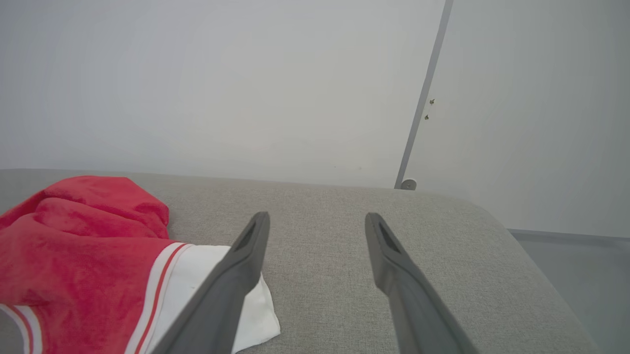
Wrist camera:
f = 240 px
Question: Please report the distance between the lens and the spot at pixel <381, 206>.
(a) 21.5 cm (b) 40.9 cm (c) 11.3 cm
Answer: (b)

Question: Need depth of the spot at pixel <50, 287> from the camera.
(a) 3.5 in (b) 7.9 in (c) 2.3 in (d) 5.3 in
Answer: (b)

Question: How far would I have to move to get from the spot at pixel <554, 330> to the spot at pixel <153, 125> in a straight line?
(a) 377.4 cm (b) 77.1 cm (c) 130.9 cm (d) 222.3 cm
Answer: (b)

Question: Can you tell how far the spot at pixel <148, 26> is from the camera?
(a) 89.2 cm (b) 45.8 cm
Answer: (b)

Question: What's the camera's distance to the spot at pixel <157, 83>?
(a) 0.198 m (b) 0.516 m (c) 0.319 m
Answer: (b)

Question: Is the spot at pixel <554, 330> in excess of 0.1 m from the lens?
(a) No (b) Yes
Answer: (b)

